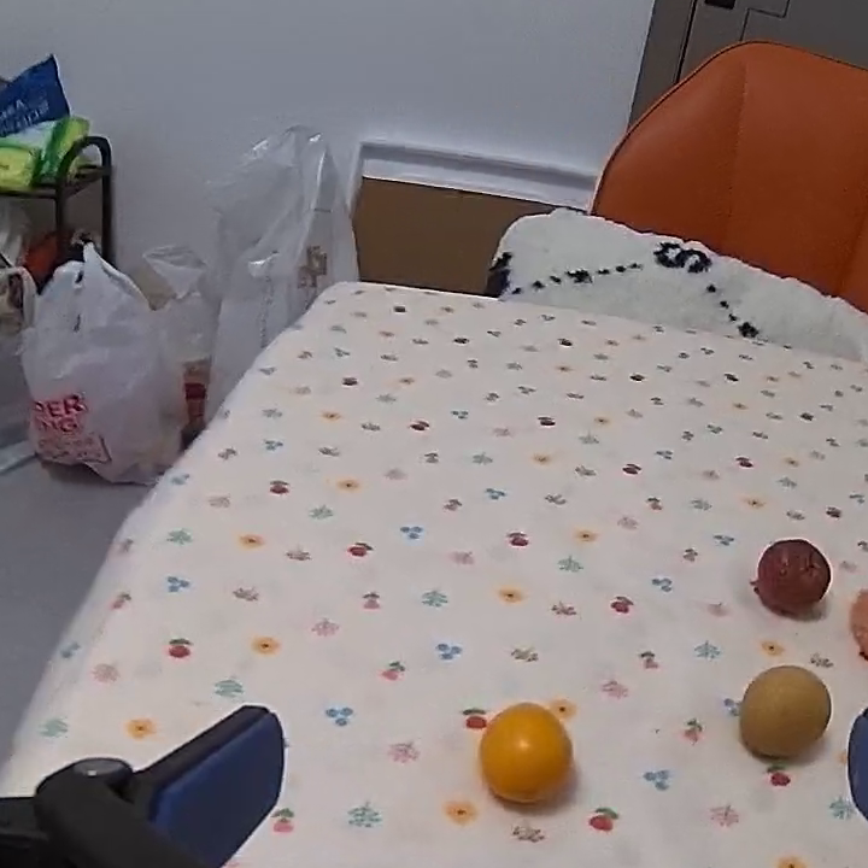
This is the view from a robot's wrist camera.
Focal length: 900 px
Question: Where along the depth axis is the small round orange fruit seen at column 521, row 744, counting from the camera? (in centimetres) Roughly is fine.
Answer: 22 cm

Question: With the gripper opened to 1 cm, will the small round orange fruit seen at column 521, row 744 fit between the fingers?
Answer: No

